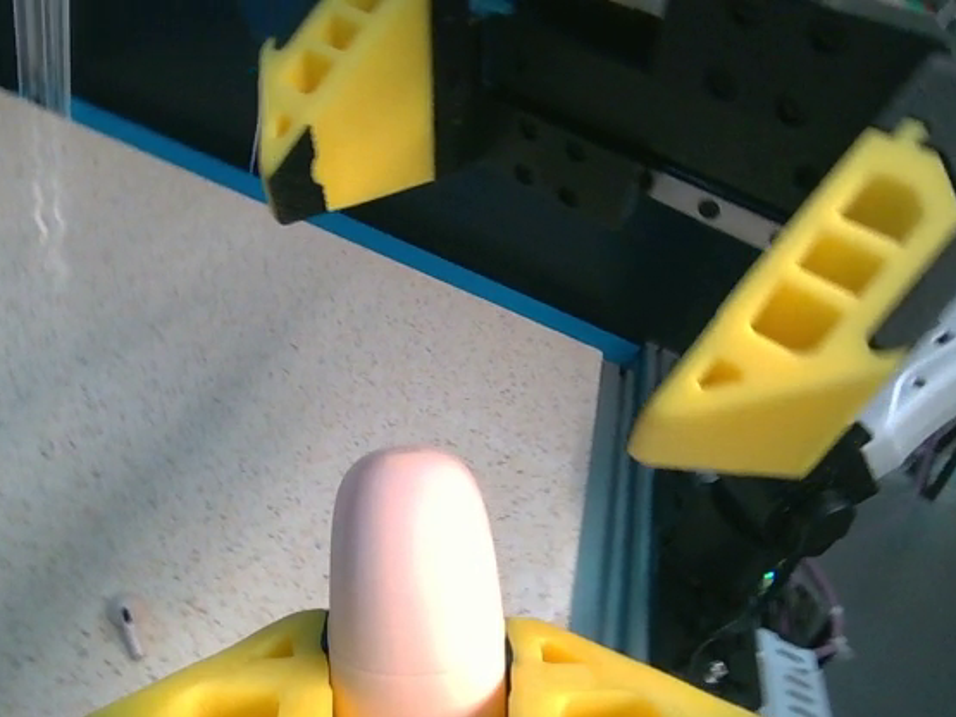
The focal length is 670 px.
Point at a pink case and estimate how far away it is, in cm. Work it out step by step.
Location: (414, 586)
Endpoints: (328, 635), (505, 635)
Size in the image = 505 − 328 = 177 px
Real size ≈ 1.9 cm
Distance from the camera = focal length × real size / size in the image = 670 × 1.9 / 177 = 7.2 cm
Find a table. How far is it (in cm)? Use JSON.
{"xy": [207, 397], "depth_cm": 45.7}
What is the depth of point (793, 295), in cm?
10.6
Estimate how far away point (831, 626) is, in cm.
46.3
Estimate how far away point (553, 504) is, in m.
0.482
